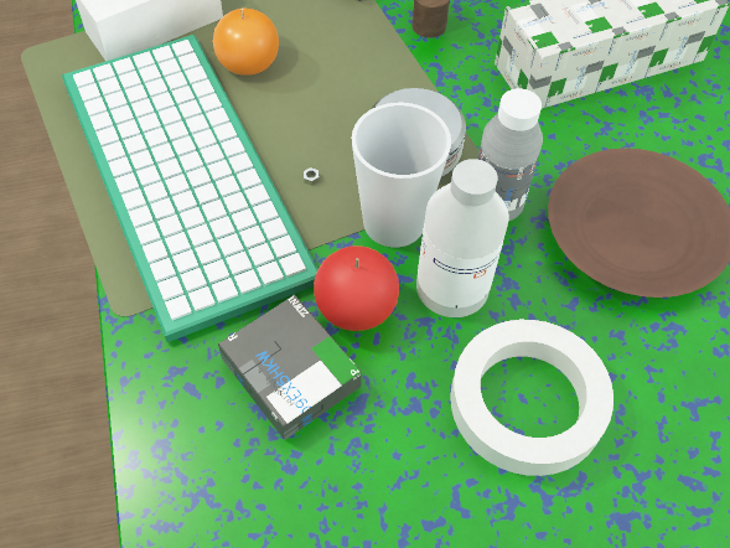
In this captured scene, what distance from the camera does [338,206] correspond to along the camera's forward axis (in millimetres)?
745

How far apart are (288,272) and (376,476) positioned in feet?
0.572

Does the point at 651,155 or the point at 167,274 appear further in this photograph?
the point at 651,155

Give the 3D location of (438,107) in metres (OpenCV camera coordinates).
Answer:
(0.063, -0.143, 0.761)

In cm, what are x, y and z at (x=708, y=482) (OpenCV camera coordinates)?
(24.1, 14.7, 62.2)

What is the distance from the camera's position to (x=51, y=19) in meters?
1.884

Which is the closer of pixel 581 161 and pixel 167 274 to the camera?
pixel 167 274

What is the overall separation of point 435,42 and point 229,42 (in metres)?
0.203

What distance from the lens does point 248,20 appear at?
2.576 feet

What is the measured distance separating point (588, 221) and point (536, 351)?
139mm

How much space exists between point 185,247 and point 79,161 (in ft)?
0.484

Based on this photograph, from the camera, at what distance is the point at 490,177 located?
589 mm

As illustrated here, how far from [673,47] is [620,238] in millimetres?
208

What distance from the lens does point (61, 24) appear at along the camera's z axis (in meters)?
1.876

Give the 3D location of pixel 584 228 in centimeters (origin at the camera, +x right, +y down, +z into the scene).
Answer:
(18.1, -3.7, 73.3)

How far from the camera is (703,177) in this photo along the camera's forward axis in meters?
0.747

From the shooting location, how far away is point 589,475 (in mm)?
623

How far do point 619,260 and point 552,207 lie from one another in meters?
0.069

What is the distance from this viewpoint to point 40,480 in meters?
1.332

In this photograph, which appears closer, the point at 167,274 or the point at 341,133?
the point at 167,274

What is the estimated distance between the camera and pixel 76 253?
5.114 feet
